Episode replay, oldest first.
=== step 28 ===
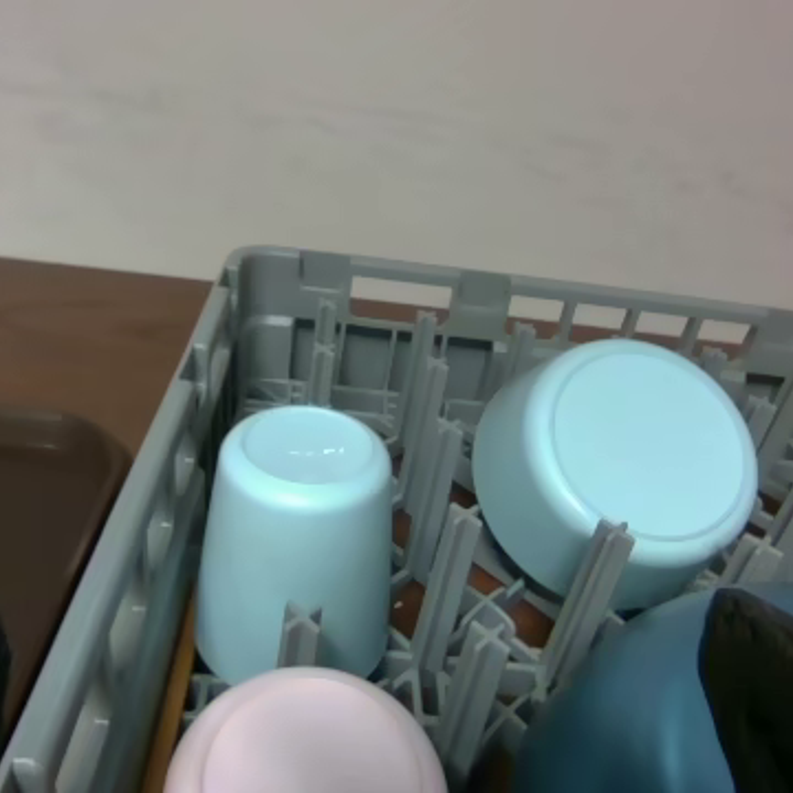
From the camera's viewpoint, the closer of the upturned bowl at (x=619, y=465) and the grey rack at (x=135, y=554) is the grey rack.
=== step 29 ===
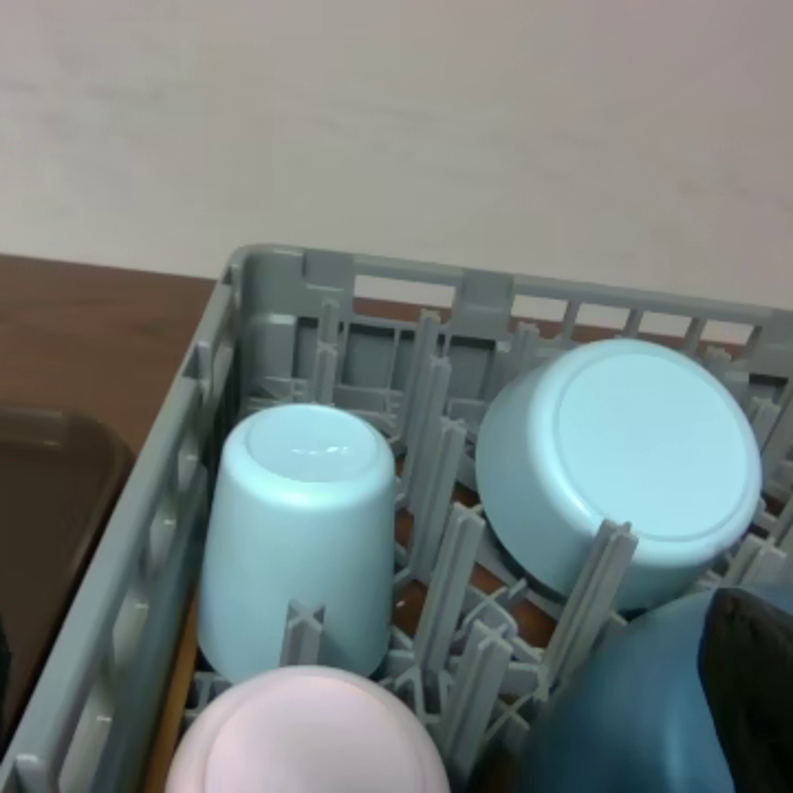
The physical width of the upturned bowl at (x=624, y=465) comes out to 11.3 centimetres.
